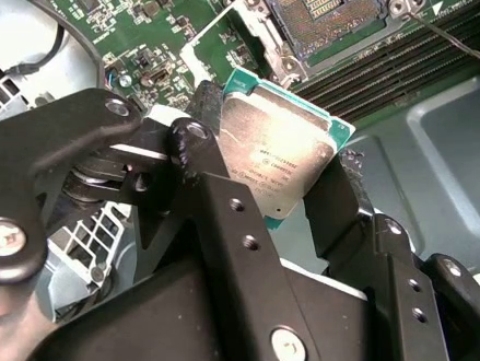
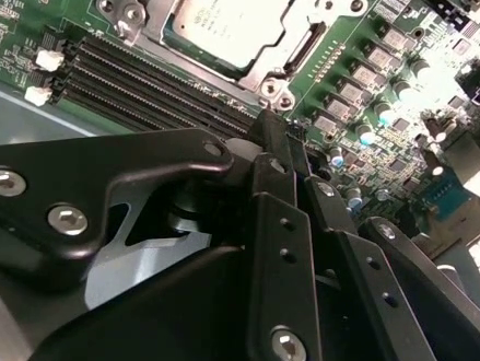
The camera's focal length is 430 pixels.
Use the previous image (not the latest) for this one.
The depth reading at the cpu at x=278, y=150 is 14.4 cm.
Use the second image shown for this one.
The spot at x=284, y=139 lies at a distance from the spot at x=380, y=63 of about 8.0 cm.
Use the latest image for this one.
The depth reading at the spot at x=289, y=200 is 10.8 cm.
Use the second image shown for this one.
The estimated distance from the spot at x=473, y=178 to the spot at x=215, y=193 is 15.3 cm.
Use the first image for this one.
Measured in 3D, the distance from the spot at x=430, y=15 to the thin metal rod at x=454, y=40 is 2.3 cm.
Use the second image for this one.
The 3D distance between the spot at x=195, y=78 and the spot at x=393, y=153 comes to 11.3 cm.
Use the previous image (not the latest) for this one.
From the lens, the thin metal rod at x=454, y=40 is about 25.8 cm away.
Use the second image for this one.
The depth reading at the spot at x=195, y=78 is 20.9 cm.
